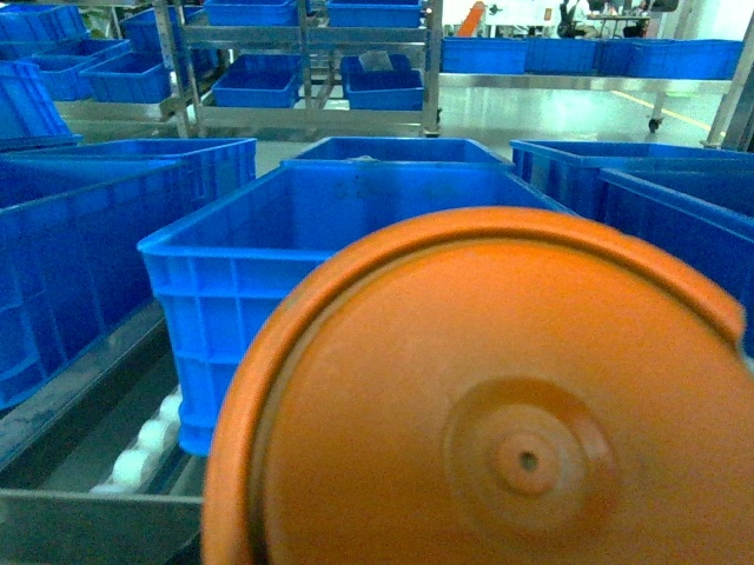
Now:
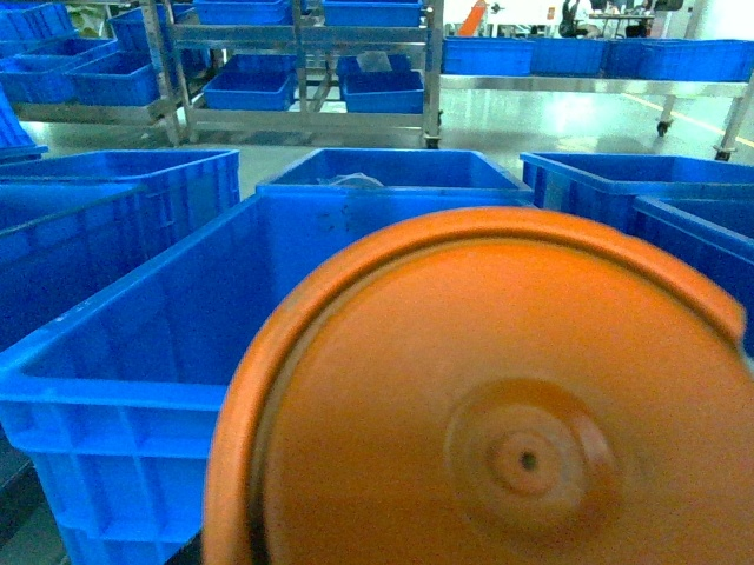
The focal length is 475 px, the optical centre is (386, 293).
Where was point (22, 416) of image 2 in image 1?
[164, 272]
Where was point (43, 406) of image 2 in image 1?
[178, 263]
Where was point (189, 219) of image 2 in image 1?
[216, 194]
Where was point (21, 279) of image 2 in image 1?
[104, 225]
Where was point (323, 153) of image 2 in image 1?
[332, 140]
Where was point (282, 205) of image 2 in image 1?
[303, 175]
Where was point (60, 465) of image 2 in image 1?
[183, 309]
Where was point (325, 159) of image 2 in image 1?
[335, 145]
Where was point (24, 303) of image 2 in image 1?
[105, 244]
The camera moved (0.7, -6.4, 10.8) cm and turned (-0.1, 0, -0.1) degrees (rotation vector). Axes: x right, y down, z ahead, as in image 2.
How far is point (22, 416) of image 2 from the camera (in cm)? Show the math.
Same point in image 1: (164, 272)
Lens distortion: small
With the camera's turn undone = (164, 272) rotated by (0.1, 0, 0.1) degrees = (164, 271)
Shift in y = 271 - 416 = -145 px
Pixels from centre = 271 - 293 = -22 px
Depth = (focal length · move down - pixels from centre · move ahead) / shift = (475 · (-6.4) - (-22) · 10.8) / (-145) = (-3040 - (-237.6)) / (-145) = -2802.4 / (-145) = 19.3 cm
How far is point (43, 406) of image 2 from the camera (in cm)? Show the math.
Same point in image 1: (178, 263)
Lens distortion: small
With the camera's turn undone = (178, 263) rotated by (0.1, 0, 0.1) degrees = (178, 262)
Shift in y = 262 - 406 = -144 px
Pixels from centre = 262 - 293 = -31 px
Depth = (focal length · move down - pixels from centre · move ahead) / shift = (475 · (-6.4) - (-31) · 10.8) / (-144) = (-3040 - (-334.8)) / (-144) = -2705.2 / (-144) = 18.8 cm
